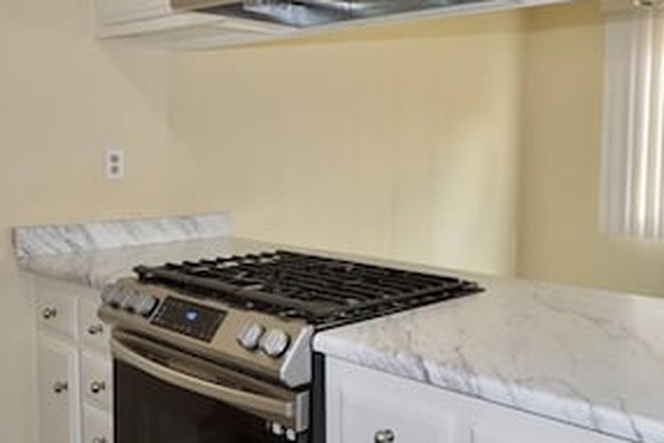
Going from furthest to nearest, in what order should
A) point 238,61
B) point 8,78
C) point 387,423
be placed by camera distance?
point 238,61, point 8,78, point 387,423

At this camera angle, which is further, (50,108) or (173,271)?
(50,108)

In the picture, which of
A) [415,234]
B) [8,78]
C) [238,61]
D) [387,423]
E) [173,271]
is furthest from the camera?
[415,234]

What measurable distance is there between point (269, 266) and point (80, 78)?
1.05 meters

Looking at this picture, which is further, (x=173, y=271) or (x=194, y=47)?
(x=194, y=47)

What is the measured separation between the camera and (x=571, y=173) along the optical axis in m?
4.42

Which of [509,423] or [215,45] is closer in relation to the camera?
[509,423]

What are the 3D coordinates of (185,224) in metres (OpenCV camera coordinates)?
(-0.54, 0.01, 2.87)

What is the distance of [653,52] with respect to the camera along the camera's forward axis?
12.6ft

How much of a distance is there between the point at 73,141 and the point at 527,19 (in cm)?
304

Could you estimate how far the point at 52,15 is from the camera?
8.40ft

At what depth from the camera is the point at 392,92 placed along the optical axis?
141 inches

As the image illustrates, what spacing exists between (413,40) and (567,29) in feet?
4.19

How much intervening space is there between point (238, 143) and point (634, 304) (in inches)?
70.9

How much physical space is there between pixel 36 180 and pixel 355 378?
1.61m

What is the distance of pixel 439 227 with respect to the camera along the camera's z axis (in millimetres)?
3942

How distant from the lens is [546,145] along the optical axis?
14.8 ft

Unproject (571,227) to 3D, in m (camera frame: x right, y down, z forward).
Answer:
(1.53, 0.04, 4.44)

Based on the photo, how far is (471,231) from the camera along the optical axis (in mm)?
4202

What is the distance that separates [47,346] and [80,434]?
342 mm

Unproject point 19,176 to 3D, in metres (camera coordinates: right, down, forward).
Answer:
(-1.01, -0.15, 2.54)

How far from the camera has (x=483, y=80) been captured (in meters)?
4.20

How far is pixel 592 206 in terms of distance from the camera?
4328 millimetres
